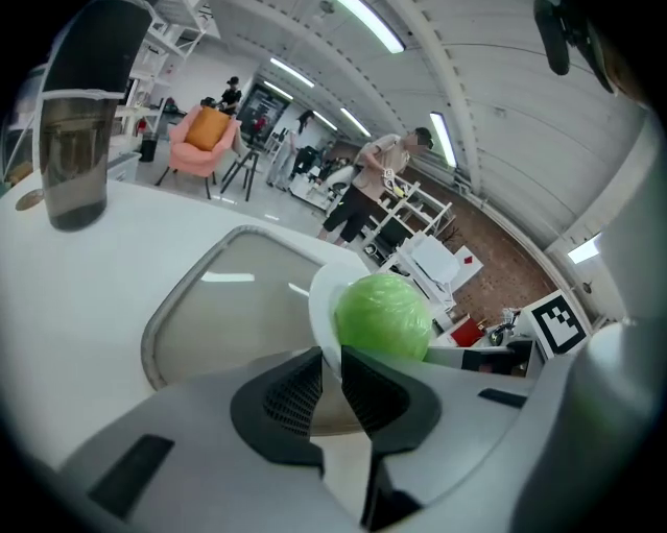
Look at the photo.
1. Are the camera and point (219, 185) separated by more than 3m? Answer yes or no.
No
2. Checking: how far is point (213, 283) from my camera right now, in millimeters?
Around 141mm
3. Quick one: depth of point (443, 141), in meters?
Around 1.847m
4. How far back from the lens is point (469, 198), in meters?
Around 2.673m
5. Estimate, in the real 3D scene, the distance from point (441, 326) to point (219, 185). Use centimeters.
Around 461.7cm
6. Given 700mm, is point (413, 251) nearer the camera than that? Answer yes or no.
No
